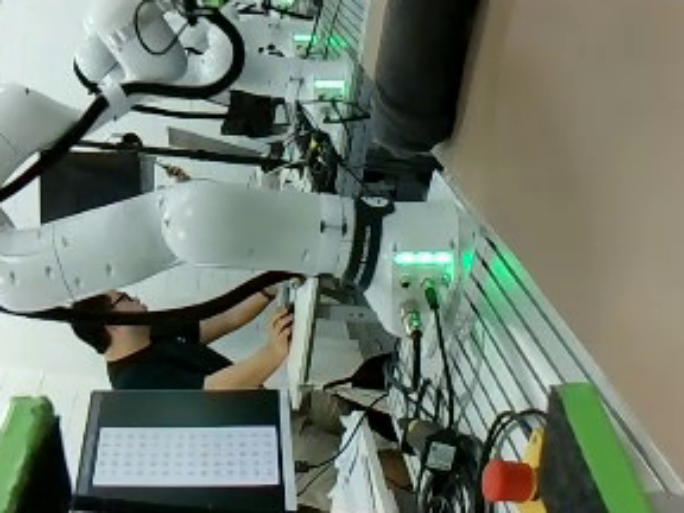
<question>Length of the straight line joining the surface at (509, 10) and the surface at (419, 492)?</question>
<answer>Around 25.9 inches.</answer>
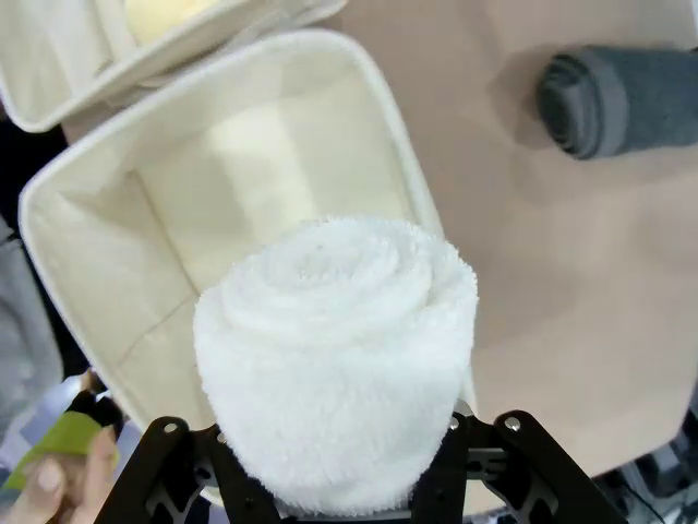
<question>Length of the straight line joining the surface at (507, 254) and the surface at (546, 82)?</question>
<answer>Around 5.7 inches.</answer>
